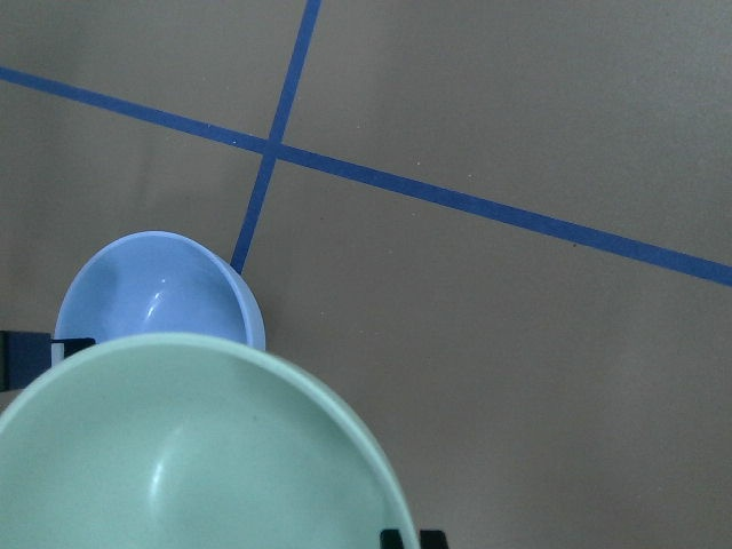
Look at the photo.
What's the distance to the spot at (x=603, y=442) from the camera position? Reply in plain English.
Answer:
Depth: 28.9 centimetres.
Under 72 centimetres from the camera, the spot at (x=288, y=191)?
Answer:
yes
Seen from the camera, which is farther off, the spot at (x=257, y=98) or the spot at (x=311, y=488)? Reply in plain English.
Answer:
The spot at (x=257, y=98) sits farther back.
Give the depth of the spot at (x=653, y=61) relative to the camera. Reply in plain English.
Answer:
It's 28.6 centimetres away.
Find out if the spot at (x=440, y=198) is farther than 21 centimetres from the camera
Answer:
yes
